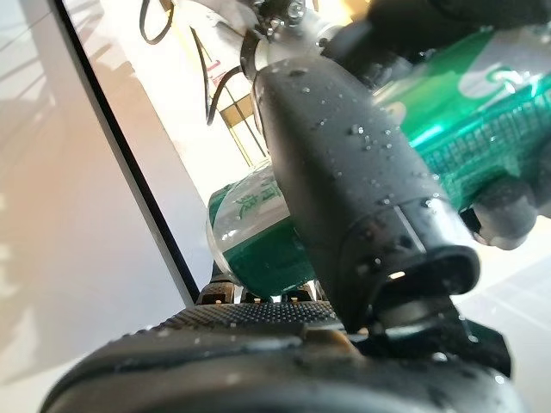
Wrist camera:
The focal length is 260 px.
Prompt: Tell me the distance from the camera to the spot at (x=148, y=73). Measure in inches. Reply in plain English.
Response: The spot at (x=148, y=73) appears at a camera distance of 10.7 inches.

Prompt: What's the distance to the spot at (x=529, y=391) from the camera position in inches? Reply in plain English.
Response: The spot at (x=529, y=391) has a depth from the camera of 10.1 inches.

Prompt: What is the true 3D distance from the spot at (x=147, y=324) to the spot at (x=148, y=73) in inches? Reply in plain English.
Response: The actual distance between the spot at (x=147, y=324) and the spot at (x=148, y=73) is close to 10.6 inches.

Prompt: How far apart, point to point, are the spot at (x=199, y=194) and the spot at (x=529, y=391) in inches? Reply in plain English.
Response: The distance from the spot at (x=199, y=194) to the spot at (x=529, y=391) is 15.2 inches.

Prompt: Would you say the spot at (x=147, y=324) lies more than 5 inches from where the camera is?
Response: yes

Prompt: How far is the spot at (x=199, y=194) from where the picture was taken in inches? Reply in plain English.
Response: The spot at (x=199, y=194) is at a depth of 10.1 inches.

